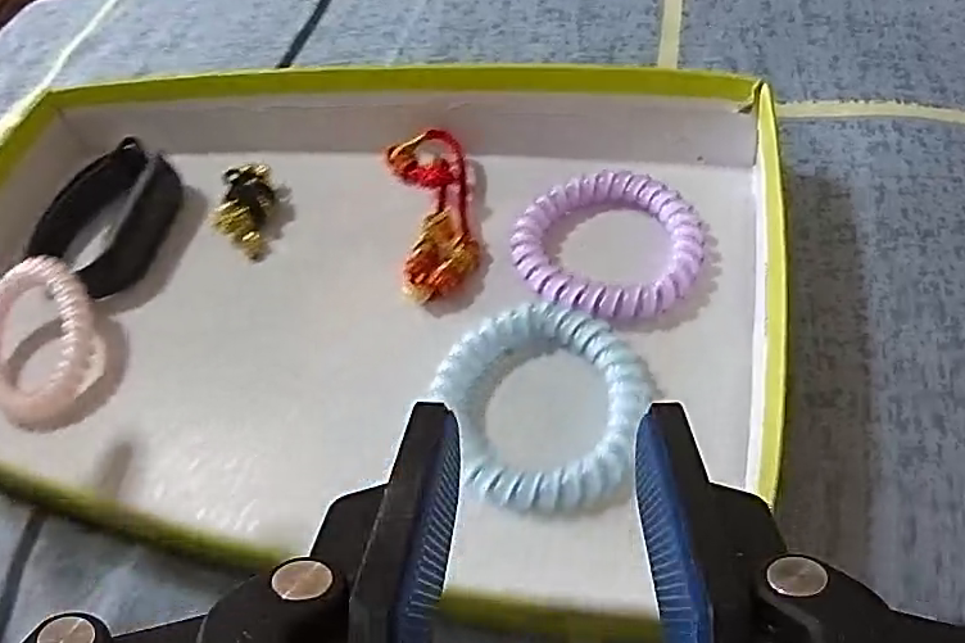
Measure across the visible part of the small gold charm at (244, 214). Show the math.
Physical span ≈ 2.6 cm
Endpoints: (237, 244), (257, 164)
Apparent span = sqrt((257 - 237)^2 + (244 - 164)^2) = 82 px
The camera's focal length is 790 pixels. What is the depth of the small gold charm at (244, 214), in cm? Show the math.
Depth = focal length * physical span / apparent span = 790 * 2.6 / 82 = 25.0 cm
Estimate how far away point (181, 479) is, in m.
0.187
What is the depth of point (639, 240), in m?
0.221
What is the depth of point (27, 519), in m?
0.181
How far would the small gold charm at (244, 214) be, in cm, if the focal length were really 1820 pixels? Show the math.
Depth = focal length * physical span / apparent span = 1820 * 2.6 / 82 = 57.7 cm
